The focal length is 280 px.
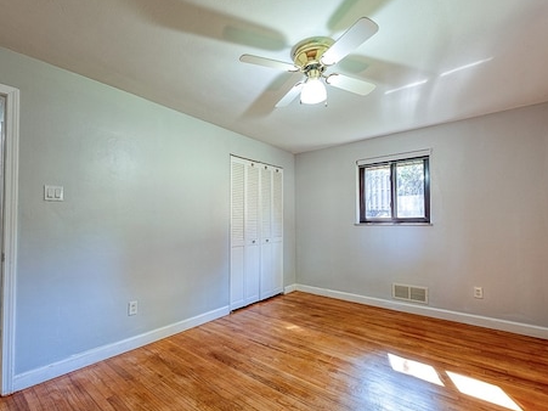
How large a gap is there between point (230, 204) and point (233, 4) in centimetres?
230

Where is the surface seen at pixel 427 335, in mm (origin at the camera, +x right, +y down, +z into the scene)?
(1527, 1323, 2903)

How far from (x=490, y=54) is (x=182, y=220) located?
2.86 metres

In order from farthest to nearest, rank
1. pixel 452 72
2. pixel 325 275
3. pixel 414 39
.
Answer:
pixel 325 275 → pixel 452 72 → pixel 414 39

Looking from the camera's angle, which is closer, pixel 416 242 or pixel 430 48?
pixel 430 48

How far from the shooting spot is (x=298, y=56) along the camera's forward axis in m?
1.88

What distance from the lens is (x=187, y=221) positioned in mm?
2952

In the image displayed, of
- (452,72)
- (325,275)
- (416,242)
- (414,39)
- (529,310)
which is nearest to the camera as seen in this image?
(414,39)

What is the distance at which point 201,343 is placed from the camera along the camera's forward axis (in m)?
2.55

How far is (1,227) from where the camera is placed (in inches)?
68.8

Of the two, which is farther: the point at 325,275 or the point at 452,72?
the point at 325,275

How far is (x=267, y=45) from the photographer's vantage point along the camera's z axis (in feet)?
6.05

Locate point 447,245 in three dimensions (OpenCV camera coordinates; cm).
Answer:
(201, 48, 343)

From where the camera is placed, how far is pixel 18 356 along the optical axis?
1.74 metres

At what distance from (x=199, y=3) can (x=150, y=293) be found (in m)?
2.35

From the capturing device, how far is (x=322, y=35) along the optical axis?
5.82ft

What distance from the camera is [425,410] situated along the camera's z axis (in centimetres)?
173

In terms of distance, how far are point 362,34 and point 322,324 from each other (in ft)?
9.06

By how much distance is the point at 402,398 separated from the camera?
184 cm

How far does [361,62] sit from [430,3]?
579 millimetres

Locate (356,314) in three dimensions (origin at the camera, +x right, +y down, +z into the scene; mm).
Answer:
(1003, 1369, 3510)

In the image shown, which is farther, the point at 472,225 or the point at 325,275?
the point at 325,275

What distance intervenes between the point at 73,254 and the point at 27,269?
0.30m
